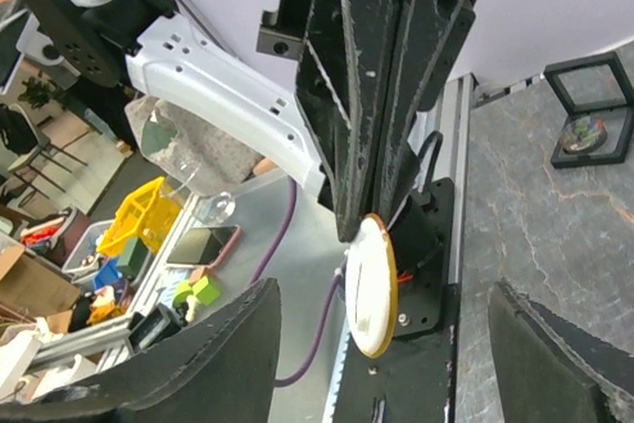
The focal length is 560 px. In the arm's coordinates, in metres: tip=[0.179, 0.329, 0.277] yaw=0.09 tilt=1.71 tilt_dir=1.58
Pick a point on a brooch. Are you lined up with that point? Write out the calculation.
Brooch: pixel (372, 287)
Spot straight below the gripper: (398, 303)
Error right in the picture: about -0.008 m
Error up in the picture: about 0.010 m
Picture right, in the arm's axes = (cos(yaw), sin(yaw)) = (cos(0.09), sin(0.09)) = (0.996, 0.090)
Picture up, in the arm's axes = (-sin(yaw), cos(yaw)) = (-0.090, 0.996)
Move = error right * picture right + error up * picture up = -0.008 * (0.996, 0.090) + 0.010 * (-0.090, 0.996) = (-0.009, 0.009) m
Target = tip + move = (0.179, 0.329) + (-0.009, 0.009) = (0.170, 0.338) m
Length of the move = sqrt((-0.009)^2 + 0.009^2) = 0.013 m
Lined up (within 0.02 m)? 0.013 < 0.02, so yes
